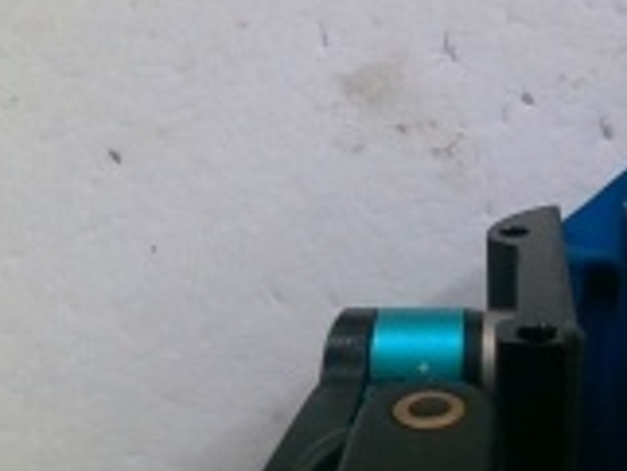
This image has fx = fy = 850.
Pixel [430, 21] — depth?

149 millimeters

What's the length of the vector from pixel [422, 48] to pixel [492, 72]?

13 millimeters

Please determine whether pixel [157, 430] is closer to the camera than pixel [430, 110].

yes

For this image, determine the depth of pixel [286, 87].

143 millimeters

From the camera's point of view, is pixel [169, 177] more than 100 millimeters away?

yes

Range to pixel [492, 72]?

141 millimeters

